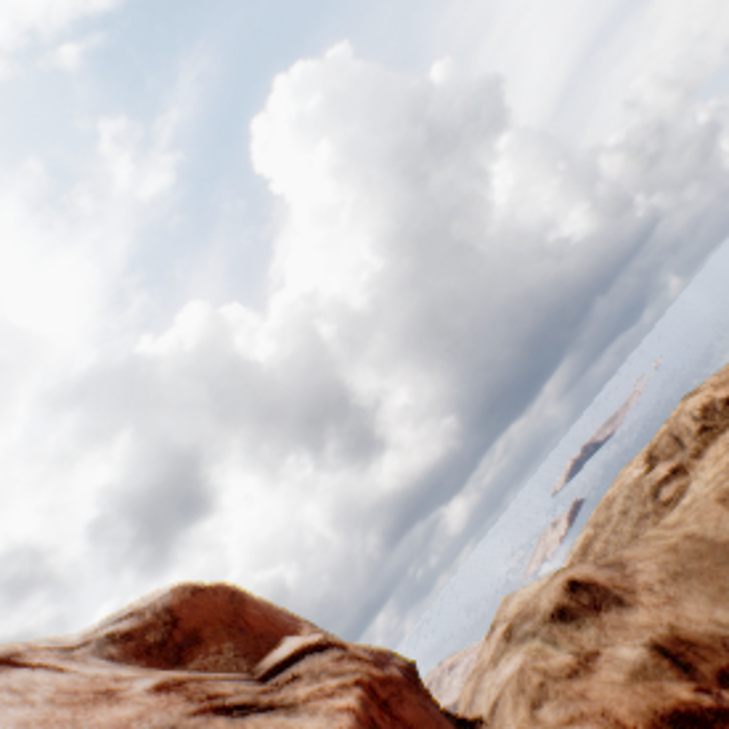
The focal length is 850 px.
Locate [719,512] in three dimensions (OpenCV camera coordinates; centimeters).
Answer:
(394, 163, 939)

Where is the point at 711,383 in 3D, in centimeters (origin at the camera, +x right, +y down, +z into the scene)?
(562, 28, 1360)

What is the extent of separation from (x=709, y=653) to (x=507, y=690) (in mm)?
1979

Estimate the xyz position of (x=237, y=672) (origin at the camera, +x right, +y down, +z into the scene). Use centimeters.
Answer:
(-116, 281, 795)

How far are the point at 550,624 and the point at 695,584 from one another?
69.1 inches

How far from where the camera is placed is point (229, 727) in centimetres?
578

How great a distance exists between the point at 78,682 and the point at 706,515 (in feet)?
22.3

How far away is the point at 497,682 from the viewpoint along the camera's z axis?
31.1ft

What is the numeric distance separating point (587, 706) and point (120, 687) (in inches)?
149

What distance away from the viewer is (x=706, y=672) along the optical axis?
24.5ft

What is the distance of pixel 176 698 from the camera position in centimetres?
639

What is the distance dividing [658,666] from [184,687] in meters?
4.18

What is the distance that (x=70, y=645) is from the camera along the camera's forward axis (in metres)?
8.38

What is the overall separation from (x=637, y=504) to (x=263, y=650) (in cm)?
692

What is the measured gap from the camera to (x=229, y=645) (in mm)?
8392

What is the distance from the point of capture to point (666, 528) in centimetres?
1065

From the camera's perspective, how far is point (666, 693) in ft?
23.8

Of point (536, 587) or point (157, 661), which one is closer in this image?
point (157, 661)

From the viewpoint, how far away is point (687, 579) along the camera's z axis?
9.12 m
